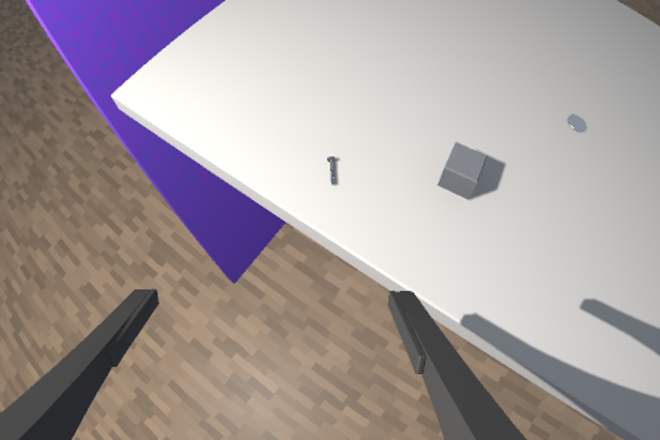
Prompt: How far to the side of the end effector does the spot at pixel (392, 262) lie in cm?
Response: right 8.2 centimeters

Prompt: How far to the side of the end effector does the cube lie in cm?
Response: right 14.0 centimeters

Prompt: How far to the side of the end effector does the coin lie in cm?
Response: right 30.2 centimeters

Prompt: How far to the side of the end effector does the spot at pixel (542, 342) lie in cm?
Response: right 20.0 centimeters

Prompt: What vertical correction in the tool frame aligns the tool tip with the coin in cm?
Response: up 6.4 centimeters

